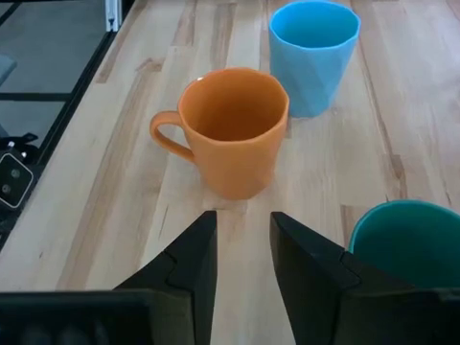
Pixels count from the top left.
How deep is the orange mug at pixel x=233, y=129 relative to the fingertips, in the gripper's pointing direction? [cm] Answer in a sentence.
Counting only the direction the gripper points, the orange mug at pixel x=233, y=129 is ahead of the jaw tips by 20.7 cm.
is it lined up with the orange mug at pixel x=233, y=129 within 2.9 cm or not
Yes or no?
Yes
